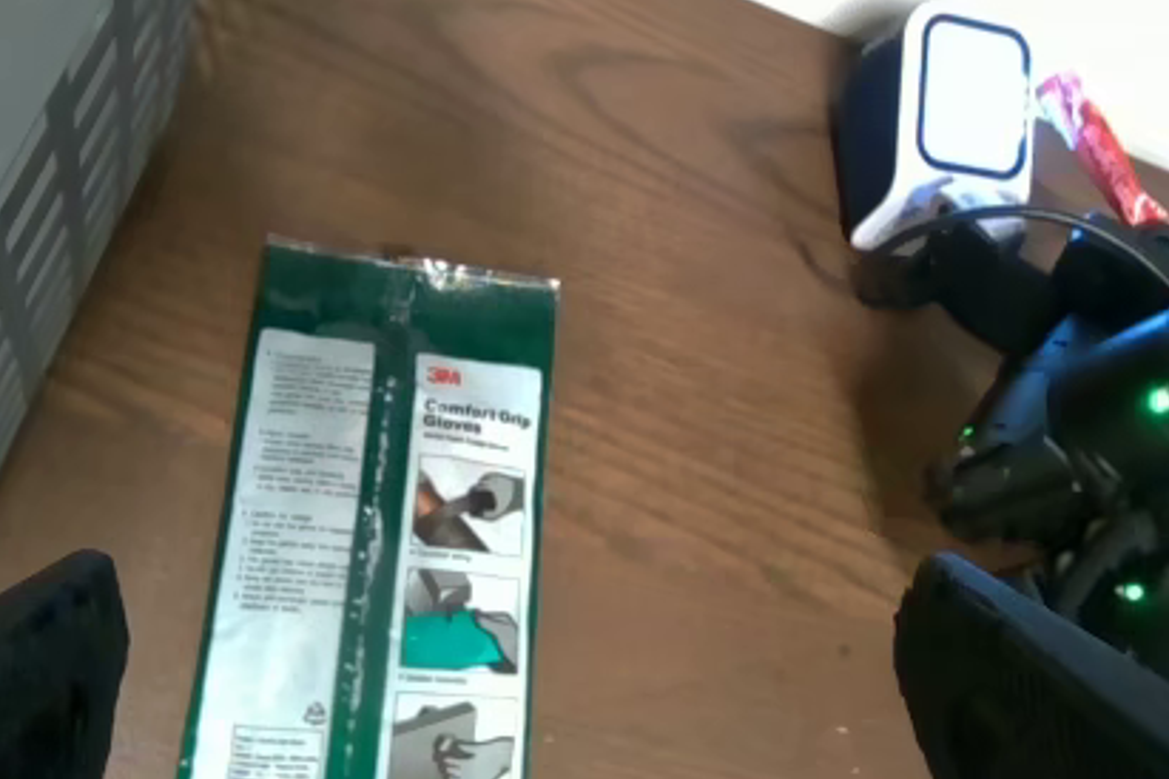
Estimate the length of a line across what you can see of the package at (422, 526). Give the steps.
Real span ≈ 13.8 cm
Edges: (223, 513), (538, 534)
Span in the image = sqrt((538 - 223)^2 + (534 - 513)^2) = 316 px
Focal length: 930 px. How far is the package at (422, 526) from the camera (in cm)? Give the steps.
Depth = focal length * real span / span in the image = 930 * 13.8 / 316 = 40.6 cm
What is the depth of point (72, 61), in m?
0.230
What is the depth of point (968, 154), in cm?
49.2
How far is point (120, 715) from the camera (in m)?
0.350
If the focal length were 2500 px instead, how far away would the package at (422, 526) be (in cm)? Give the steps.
Depth = focal length * real span / span in the image = 2500 * 13.8 / 316 = 109.2 cm
